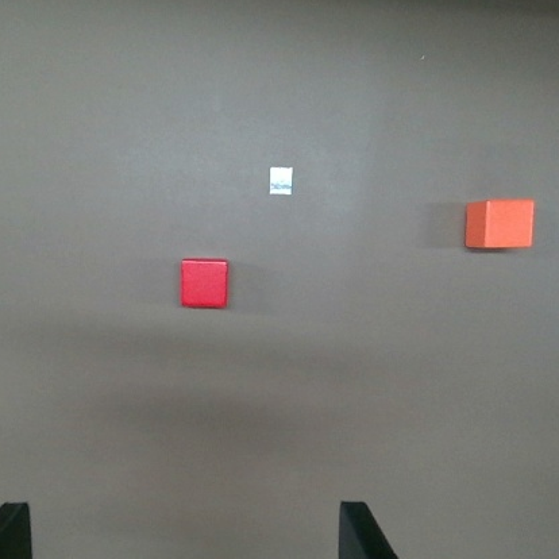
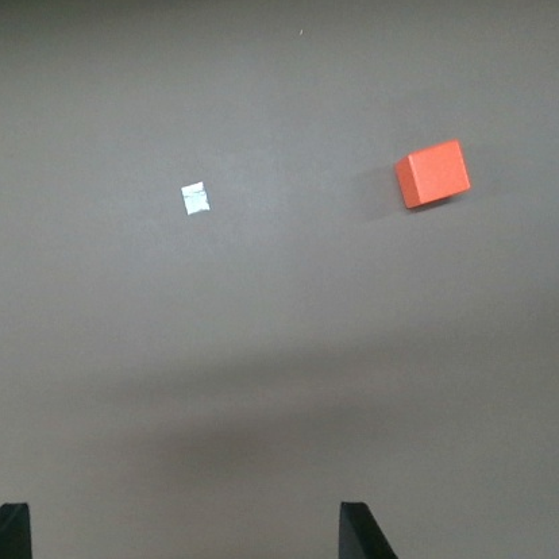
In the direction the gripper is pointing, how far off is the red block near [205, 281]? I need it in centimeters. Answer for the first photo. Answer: 40.3 centimeters ahead.
